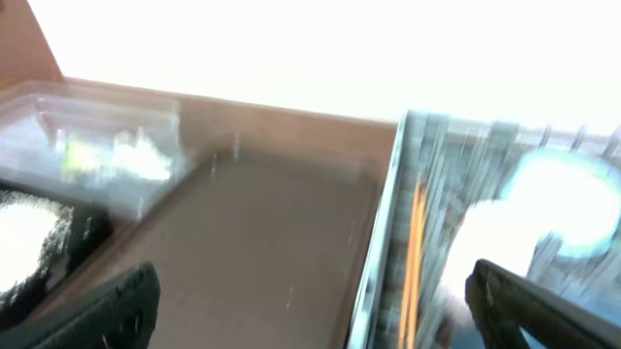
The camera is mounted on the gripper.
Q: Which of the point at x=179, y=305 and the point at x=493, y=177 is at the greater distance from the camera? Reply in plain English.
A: The more distant is the point at x=493, y=177.
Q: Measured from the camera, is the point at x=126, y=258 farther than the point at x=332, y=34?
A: No.
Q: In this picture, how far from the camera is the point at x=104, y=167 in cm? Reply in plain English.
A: Maybe 49.5 cm.
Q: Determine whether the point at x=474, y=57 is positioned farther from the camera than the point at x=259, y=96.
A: No.
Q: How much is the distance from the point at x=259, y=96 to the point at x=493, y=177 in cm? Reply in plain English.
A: About 51.9 cm, straight-line.
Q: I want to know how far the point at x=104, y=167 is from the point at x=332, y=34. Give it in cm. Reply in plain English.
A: approx 46.9 cm
